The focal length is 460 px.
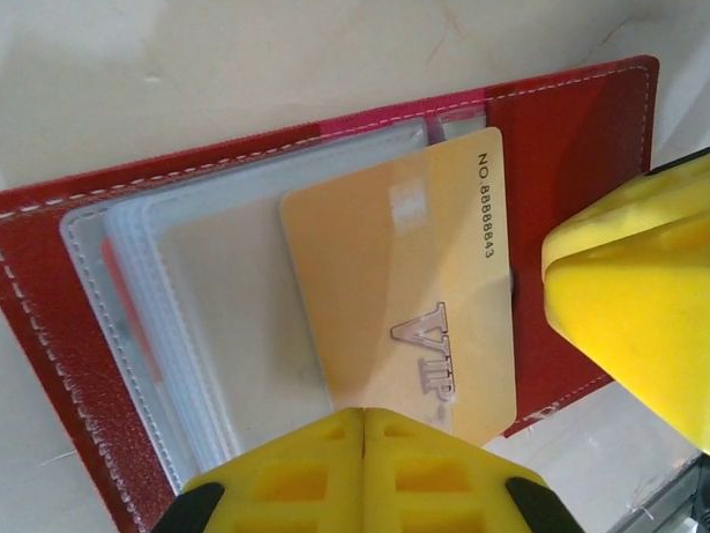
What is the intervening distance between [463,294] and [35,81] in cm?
9.1

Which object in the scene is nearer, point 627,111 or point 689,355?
point 689,355

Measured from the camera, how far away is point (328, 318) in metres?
0.09

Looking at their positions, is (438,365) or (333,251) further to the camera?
(438,365)

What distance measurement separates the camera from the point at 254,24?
0.08 metres

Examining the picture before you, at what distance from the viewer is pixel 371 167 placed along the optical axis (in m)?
0.09

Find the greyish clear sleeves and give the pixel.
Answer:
(208, 321)

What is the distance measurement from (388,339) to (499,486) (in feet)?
0.14

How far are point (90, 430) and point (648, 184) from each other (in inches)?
5.30

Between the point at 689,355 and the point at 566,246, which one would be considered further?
the point at 566,246

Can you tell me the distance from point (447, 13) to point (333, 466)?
0.308ft

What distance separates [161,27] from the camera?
2.88 inches

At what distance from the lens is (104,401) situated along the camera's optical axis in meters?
0.08

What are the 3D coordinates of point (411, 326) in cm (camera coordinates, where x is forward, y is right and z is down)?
(10.2, 1.3, 1.3)

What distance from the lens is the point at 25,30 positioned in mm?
65

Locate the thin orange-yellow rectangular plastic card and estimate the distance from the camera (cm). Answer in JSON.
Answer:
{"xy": [391, 300], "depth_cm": 9.7}

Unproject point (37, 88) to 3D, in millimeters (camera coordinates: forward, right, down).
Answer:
(68, -48, -27)

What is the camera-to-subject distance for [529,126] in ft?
0.36

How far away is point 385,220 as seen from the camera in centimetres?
9.1
